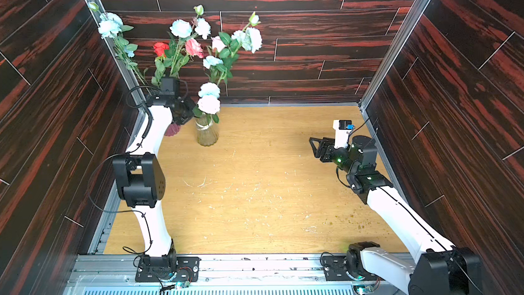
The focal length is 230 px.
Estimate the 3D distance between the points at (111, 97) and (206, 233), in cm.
67.4
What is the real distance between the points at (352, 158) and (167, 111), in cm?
53.4
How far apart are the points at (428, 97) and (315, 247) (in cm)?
66.5
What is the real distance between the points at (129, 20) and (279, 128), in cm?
78.6
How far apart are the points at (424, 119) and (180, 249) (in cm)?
98.9
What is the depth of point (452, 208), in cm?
73.4
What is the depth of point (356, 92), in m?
1.20
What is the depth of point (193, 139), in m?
1.08
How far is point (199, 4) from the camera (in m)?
0.81
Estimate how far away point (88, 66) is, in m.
0.83
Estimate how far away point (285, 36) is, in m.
0.94
